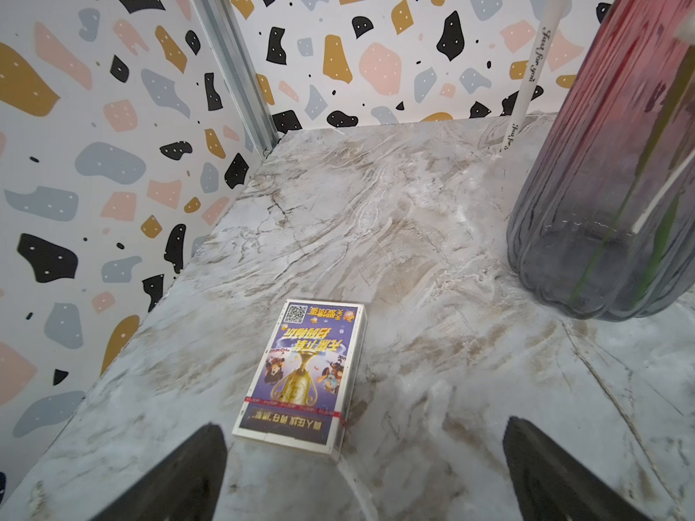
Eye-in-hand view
So how far away from us is point 262,234 in this picture in inches? No need to be exact. Answer in JSON. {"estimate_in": 12}
So how far away from us is point 504,49 in this picture in inches? No need to be exact. Answer in JSON. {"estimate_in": 13}
So how far away from us is point 509,356 in this picture in inches? No need to be exact. Answer in JSON. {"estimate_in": 7}
So how far away from us is point 89,478 in this picture in inches? No need to be exact. Answer in JSON. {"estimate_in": 7}
So how far away from us is point 81,213 in this picture in inches? No need to be exact. Answer in JSON. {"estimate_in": 12}
So how far away from us is point 681,147 in this picture in inches? No need to be exact. Answer in JSON. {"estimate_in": 4}
Estimate the camera's range to point 259,72. [inches] No need to be exact. Answer in JSON. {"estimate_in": 17}
